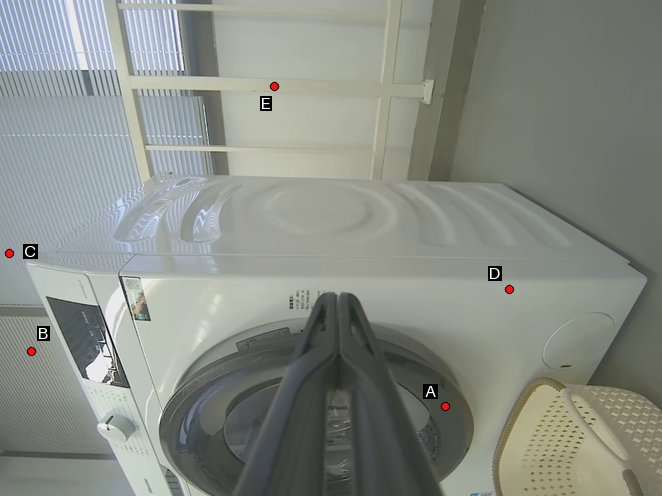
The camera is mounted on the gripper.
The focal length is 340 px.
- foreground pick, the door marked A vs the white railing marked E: the door
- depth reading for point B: 49 inches
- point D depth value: 16 inches
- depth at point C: 42 inches
